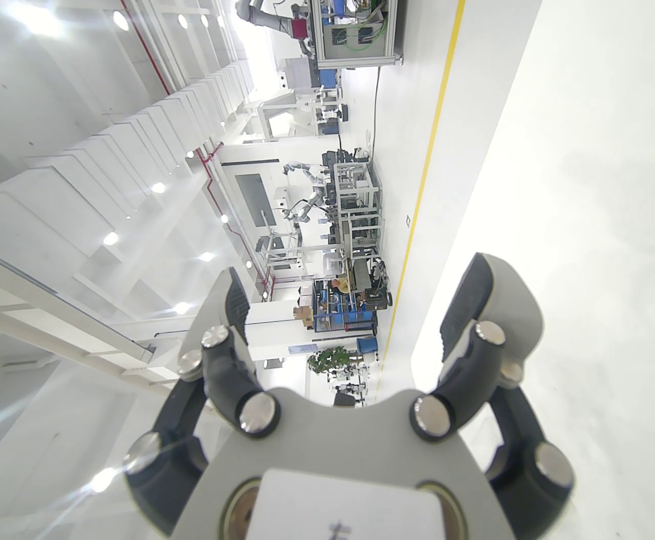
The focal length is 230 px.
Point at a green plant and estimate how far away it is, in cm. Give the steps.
Location: (335, 357)
Opposite edges: (308, 365), (349, 353)
Apparent size = √((349 - 308)² + (365 - 353)²) = 43 px
True size ≈ 109.1 cm
Depth = focal length × true size / apparent size = 230 × 109.1 / 43 = 583.6 cm
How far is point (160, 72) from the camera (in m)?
4.182
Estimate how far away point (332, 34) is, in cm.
231.9
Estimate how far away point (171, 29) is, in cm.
427.7
